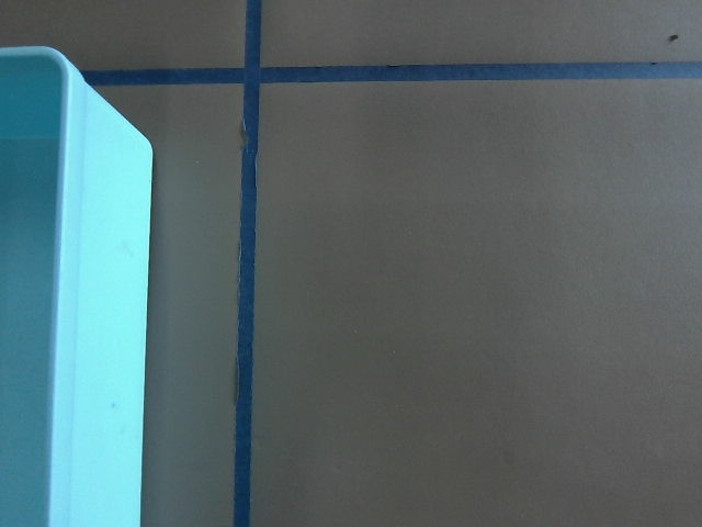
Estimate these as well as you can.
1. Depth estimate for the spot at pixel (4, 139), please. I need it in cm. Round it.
approx. 33 cm
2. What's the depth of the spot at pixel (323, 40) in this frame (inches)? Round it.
approx. 13 in
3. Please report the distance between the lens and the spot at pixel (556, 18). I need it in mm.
approx. 314 mm
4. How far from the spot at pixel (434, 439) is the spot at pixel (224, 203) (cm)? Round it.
approx. 20 cm
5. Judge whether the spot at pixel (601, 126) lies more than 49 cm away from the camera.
no
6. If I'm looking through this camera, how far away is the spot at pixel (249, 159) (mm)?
approx. 321 mm
